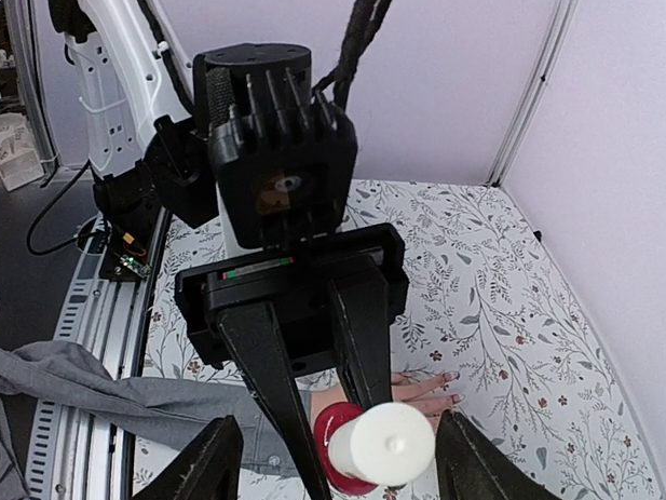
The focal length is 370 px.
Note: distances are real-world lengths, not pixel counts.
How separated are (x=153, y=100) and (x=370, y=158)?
587 mm

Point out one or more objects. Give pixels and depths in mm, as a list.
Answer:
- cap (389,443): 59 mm
- nails (452,375): 422 mm

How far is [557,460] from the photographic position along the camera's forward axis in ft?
1.205

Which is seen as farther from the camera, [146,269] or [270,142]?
[146,269]

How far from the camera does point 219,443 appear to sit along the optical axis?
0.080 meters

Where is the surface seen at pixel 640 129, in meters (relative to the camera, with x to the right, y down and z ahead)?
(0.507, -0.197, 0.436)

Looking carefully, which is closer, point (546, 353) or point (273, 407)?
point (273, 407)

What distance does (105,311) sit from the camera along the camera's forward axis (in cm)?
43.4

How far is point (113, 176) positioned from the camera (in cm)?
40.4

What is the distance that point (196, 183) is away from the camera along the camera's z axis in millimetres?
232

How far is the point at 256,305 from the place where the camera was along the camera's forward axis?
0.428ft

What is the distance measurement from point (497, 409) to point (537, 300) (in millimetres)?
234

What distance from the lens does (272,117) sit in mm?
78

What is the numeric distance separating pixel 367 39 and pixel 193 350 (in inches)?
16.35

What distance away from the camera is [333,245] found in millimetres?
157

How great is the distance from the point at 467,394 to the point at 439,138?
0.542 meters

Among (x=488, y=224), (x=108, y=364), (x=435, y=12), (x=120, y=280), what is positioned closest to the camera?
(x=108, y=364)

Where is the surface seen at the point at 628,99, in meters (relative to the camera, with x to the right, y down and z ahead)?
(0.503, -0.253, 0.449)
